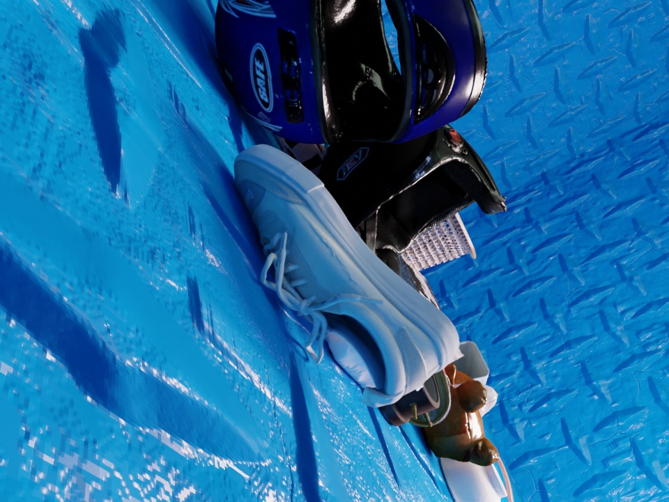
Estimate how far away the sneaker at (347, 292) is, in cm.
50.8
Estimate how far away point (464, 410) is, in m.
0.863
